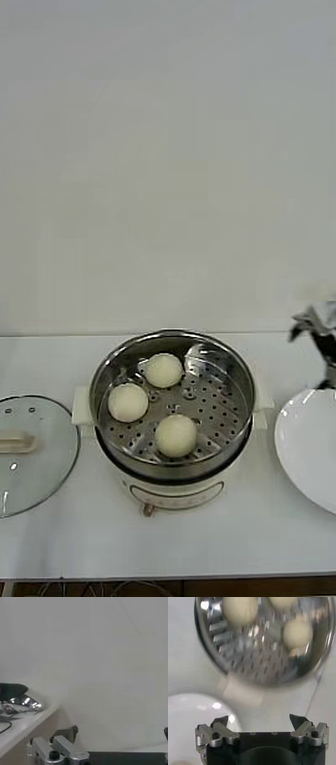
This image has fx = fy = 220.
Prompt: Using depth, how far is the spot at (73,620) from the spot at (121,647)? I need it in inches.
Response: Approx. 6.7 inches.

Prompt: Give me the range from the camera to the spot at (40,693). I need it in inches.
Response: Approx. 30.5 inches.

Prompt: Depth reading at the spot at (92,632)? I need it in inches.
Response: Approx. 27.0 inches.

